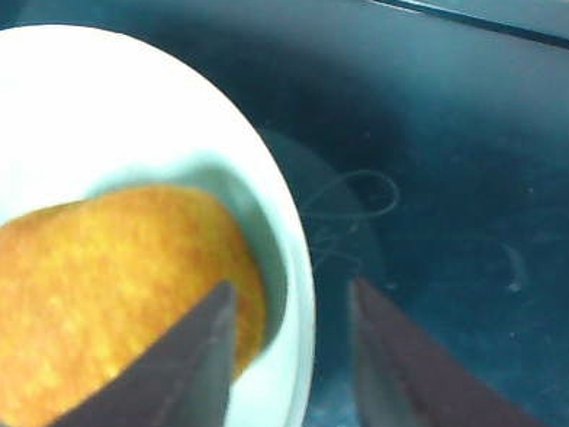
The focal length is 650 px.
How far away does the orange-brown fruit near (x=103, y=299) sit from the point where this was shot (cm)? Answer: 13.6 centimeters.
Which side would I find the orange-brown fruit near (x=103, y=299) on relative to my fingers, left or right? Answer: Left.
